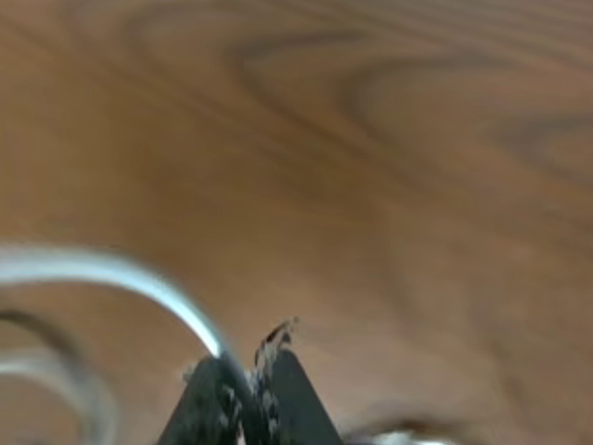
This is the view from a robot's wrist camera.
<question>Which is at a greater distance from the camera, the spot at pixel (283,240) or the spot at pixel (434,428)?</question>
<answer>I think the spot at pixel (283,240).</answer>
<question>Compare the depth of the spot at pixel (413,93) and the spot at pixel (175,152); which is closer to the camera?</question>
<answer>The spot at pixel (413,93) is nearer.</answer>
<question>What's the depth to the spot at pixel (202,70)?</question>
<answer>Looks like 45.8 cm.</answer>
